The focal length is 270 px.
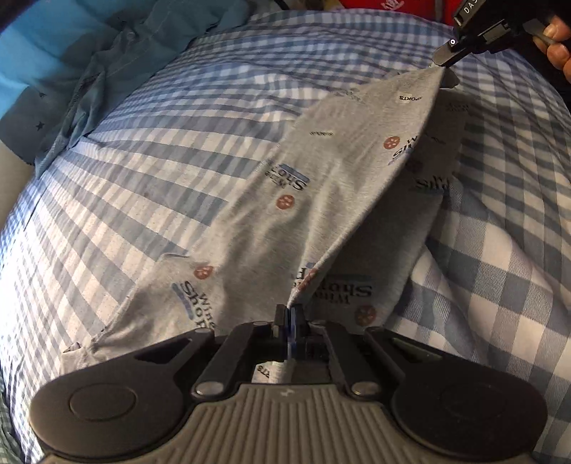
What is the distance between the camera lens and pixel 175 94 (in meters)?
0.44

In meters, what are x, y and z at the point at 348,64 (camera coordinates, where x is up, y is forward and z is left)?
(0.294, 0.341, -0.096)

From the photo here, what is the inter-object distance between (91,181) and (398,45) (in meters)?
0.63

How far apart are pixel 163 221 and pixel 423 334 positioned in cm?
28.5

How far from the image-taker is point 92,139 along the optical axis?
494mm

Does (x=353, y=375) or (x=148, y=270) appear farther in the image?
(x=148, y=270)

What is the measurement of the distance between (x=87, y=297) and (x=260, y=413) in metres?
0.33

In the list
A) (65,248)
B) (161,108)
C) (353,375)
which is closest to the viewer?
(353,375)

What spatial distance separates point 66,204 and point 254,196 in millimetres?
457

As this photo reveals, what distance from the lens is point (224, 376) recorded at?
6.5 centimetres

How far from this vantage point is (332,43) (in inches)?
14.56

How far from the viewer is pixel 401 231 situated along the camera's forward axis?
191 millimetres

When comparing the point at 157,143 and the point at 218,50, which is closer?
the point at 157,143

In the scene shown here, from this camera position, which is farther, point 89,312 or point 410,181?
point 89,312

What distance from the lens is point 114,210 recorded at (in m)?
0.32

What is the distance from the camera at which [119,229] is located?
0.30 meters

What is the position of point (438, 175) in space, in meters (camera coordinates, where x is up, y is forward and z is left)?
(0.066, 0.206, -0.135)

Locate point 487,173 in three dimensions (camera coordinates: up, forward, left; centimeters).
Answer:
(7.6, 20.8, -20.4)

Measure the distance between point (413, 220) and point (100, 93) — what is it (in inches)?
34.89

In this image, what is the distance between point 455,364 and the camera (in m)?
0.06

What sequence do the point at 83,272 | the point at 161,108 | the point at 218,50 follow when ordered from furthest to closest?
the point at 218,50 > the point at 161,108 > the point at 83,272

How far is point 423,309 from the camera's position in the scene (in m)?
0.17
